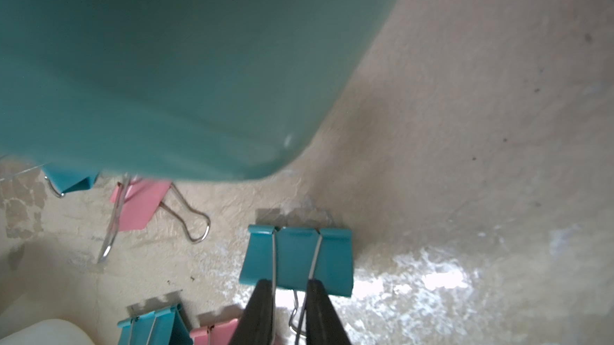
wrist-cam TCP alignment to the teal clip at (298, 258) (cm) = 0.3 to the right and 0.3 up
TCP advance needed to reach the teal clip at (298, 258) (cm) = 1.5
